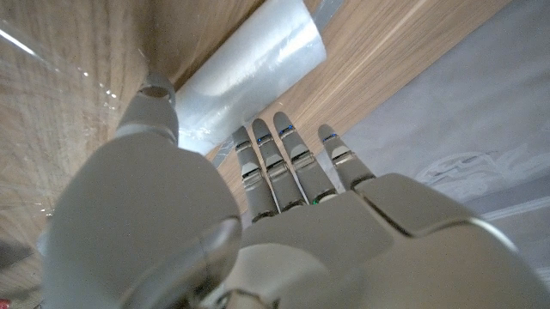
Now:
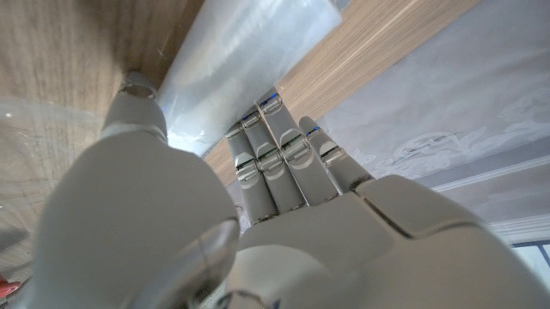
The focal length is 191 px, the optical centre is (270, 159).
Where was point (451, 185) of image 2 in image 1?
[494, 215]
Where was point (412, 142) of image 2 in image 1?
[436, 164]
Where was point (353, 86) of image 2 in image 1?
[363, 107]
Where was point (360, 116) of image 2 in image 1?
[374, 139]
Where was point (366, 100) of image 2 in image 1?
[379, 123]
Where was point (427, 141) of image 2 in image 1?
[454, 163]
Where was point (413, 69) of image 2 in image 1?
[428, 88]
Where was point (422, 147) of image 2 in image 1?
[449, 170]
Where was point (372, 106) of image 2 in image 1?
[386, 128]
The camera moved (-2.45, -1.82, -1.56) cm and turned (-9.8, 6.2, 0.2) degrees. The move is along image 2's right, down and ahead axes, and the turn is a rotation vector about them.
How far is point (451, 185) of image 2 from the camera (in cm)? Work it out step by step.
Same point in image 1: (494, 215)
Lens distortion: small
Without the rotation = (494, 215) rotated by (9.8, -6.2, -0.2) degrees = (445, 176)
Disparity in y = 176 - 185 = -9 px, too small to triangulate
Estimated depth ≈ 30.6 cm
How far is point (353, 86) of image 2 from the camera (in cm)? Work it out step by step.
Same point in image 1: (363, 107)
Lens distortion: small, but non-square pixels can throw off triangulation
Estimated depth ≈ 34.0 cm
